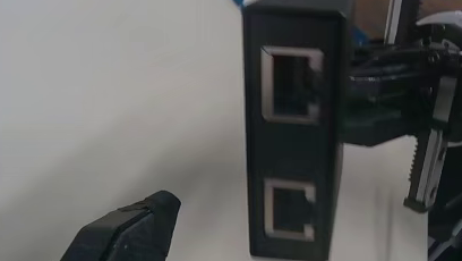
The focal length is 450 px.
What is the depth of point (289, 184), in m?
0.102
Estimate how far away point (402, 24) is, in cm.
19.0
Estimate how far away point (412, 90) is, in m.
0.176
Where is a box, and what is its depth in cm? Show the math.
Position in the image: (293, 125)
Endpoints: (244, 121), (338, 124)
Apparent size = sqrt((338 - 244)**2 + (124 - 121)**2) = 94 px
Real size ~ 2.0 cm
Depth = focal length * real size / apparent size = 450 * 2.0 / 94 = 9.6 cm
